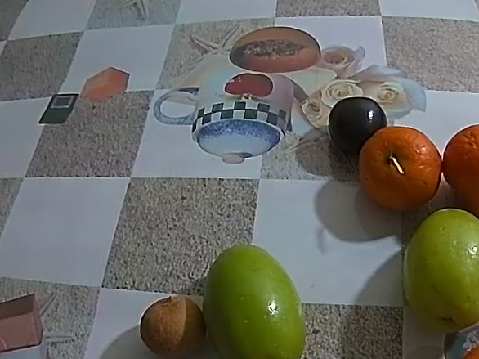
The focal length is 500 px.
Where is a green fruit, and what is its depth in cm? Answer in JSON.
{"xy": [253, 306], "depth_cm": 17.3}
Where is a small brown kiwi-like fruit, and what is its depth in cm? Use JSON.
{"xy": [172, 328], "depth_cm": 18.7}
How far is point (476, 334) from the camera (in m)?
0.183
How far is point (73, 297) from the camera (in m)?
0.226
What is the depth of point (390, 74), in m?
0.259
